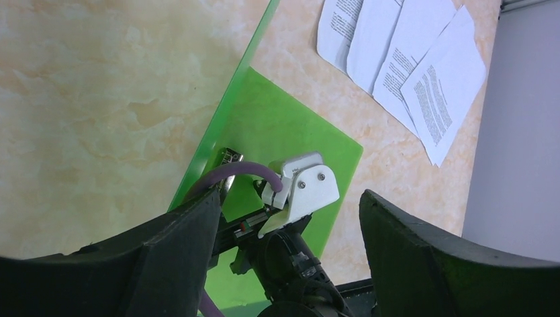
Any idea how far the spot at 315,39 is from the spot at 213,69? Answer in cm. Number only. -> 16.5
Please tell me the depth of the spot at 213,69 as seen from the camera. Answer in cm. Number only. -> 34.8
please estimate depth for the spot at 434,194
Answer in cm. Number only. -> 65.3
how far away is the spot at 443,195 from the camera in this shot
Answer in cm. Number only. -> 67.4
